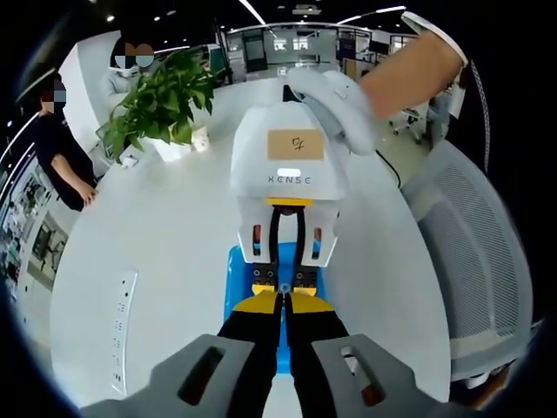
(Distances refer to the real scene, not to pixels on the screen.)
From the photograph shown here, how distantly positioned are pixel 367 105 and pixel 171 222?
40.6 cm

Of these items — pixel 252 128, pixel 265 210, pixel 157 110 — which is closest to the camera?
pixel 252 128

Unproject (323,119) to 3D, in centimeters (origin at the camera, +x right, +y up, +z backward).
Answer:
(2.1, 4.5, -8.2)

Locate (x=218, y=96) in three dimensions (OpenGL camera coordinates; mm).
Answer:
(-439, 785, -1044)

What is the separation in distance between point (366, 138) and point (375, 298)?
9.55 inches

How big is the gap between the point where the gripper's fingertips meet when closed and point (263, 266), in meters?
0.04

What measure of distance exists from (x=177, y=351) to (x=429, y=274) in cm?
43.2

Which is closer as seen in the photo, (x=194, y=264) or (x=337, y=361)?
(x=337, y=361)

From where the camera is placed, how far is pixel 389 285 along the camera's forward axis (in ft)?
0.76

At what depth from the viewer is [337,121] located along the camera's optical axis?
0.08m

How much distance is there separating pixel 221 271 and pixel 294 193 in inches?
9.68

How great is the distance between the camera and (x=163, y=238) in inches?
12.83

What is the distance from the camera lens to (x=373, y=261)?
0.863 ft

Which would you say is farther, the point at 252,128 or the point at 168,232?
the point at 168,232

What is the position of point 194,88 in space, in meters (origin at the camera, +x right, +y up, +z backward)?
(-0.231, 0.319, -0.366)

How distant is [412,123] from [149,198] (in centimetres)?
292.5

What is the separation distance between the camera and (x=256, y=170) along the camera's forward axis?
0.08 metres

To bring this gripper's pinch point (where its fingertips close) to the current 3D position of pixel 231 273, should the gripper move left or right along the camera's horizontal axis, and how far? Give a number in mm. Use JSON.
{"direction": "left", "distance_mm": 69}

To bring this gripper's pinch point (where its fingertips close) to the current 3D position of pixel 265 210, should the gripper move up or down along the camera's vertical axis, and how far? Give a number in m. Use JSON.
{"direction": "up", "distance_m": 0.058}

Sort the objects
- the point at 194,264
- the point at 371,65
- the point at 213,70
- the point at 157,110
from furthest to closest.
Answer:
1. the point at 371,65
2. the point at 213,70
3. the point at 157,110
4. the point at 194,264

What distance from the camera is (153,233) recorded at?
13.16 inches

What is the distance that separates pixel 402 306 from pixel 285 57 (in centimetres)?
576.2

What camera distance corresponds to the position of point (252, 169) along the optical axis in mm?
80

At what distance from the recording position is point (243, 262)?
0.26m

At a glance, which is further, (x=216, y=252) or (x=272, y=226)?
(x=216, y=252)

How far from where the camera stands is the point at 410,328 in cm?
18.0

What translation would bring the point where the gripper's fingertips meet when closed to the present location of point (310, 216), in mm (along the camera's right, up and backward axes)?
(19, 53, -30)
